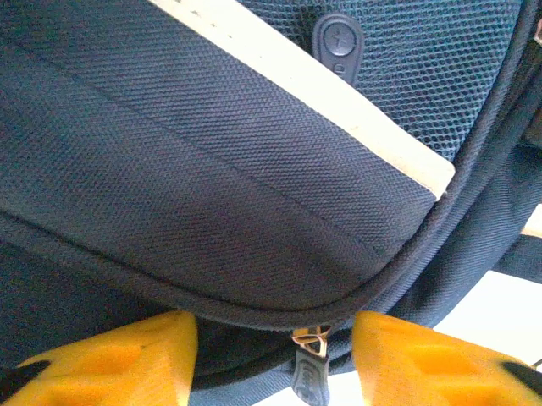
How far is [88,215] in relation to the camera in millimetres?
72

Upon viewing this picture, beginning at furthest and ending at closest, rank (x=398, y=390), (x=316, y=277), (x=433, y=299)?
(x=433, y=299) > (x=316, y=277) > (x=398, y=390)

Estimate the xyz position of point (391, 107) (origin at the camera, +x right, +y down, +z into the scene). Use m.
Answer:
(0.029, -0.023, 0.080)

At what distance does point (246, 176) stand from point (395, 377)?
0.052 metres

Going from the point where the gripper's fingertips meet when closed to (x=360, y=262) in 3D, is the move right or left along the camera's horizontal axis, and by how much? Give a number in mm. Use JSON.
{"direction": "right", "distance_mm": 22}

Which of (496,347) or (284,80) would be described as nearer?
(284,80)

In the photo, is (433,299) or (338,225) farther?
(433,299)

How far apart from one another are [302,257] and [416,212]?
0.031 m

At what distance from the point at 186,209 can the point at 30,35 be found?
0.147 feet

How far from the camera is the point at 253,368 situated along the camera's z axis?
0.103 m

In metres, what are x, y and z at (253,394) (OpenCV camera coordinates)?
(-0.005, 0.064, 0.113)

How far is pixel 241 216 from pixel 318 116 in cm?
2.9

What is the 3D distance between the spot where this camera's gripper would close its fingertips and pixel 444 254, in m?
0.063

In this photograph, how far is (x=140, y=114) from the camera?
70 millimetres

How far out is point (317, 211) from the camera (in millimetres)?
81

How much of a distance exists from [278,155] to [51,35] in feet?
0.167

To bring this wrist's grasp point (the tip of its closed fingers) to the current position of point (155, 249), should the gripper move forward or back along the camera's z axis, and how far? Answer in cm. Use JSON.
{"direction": "back", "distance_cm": 1.8}

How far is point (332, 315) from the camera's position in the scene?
0.085 meters

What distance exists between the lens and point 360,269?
86 millimetres

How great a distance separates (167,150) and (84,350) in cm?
4.5

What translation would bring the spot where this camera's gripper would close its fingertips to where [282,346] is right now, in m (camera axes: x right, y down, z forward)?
(0.003, 0.009, 0.009)

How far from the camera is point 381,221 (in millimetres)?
84

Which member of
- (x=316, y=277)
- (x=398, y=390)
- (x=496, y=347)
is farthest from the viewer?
(x=496, y=347)

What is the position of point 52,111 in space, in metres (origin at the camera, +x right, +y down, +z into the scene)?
(-0.044, -0.019, 0.067)

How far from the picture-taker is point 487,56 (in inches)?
3.16

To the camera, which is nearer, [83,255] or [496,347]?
[83,255]

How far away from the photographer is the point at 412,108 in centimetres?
8.0
